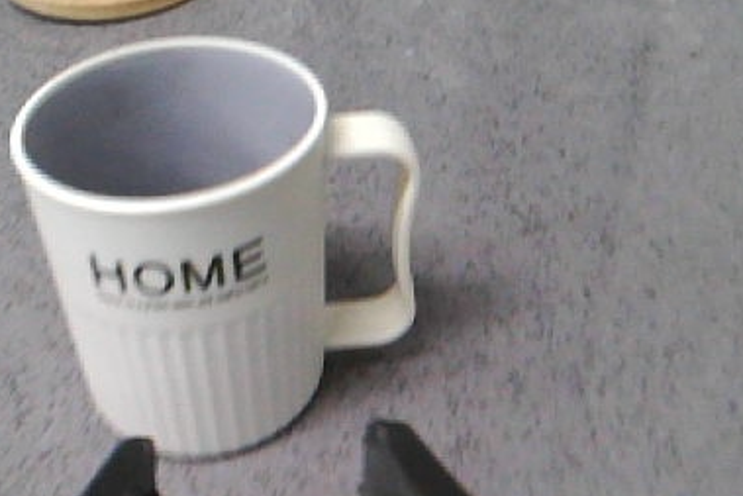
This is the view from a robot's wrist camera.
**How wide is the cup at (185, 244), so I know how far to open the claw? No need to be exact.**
99 millimetres

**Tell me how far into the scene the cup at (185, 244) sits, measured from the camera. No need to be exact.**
217 millimetres

